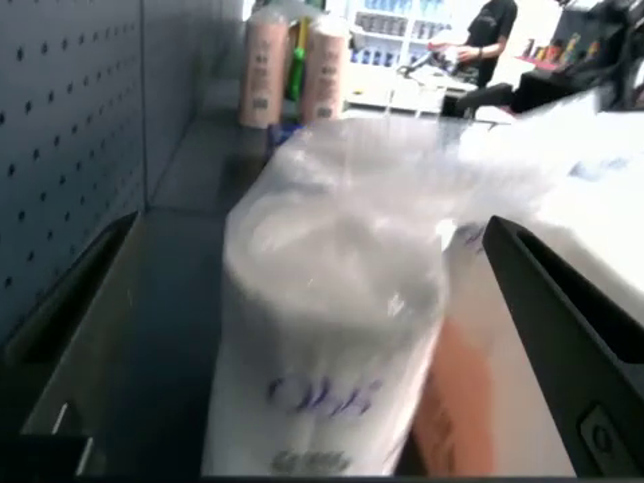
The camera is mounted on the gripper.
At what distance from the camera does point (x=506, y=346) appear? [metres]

approximately 0.20 metres

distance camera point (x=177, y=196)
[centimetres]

approximately 54 centimetres

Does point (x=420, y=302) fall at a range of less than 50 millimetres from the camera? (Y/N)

N

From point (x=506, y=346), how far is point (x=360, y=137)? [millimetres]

approximately 113 millimetres

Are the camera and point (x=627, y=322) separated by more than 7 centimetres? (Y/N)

Y

